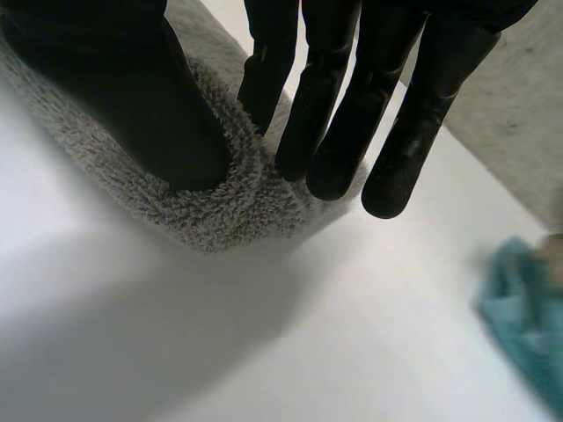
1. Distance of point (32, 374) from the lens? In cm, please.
11.3 centimeters
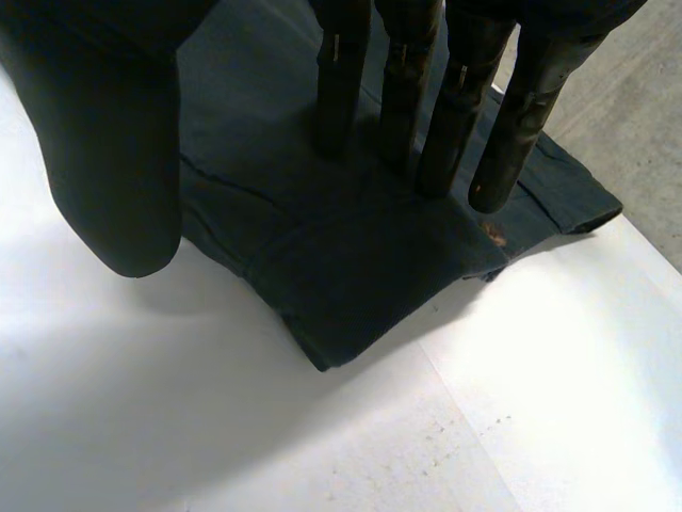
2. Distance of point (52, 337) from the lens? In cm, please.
10.1 centimeters
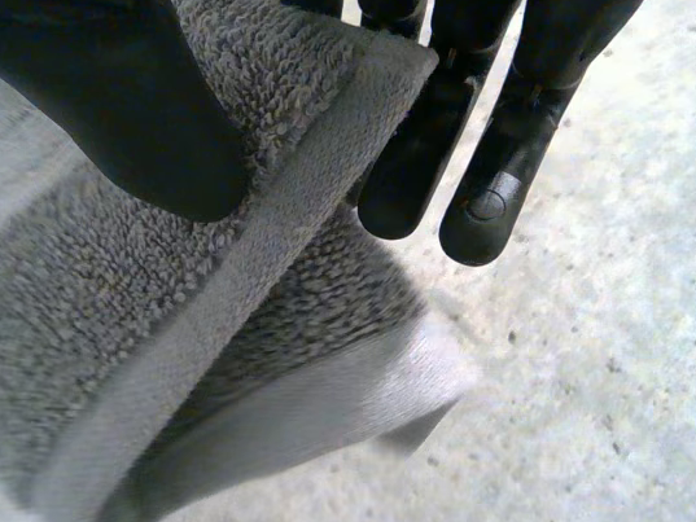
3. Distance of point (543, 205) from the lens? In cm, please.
59.6 centimeters
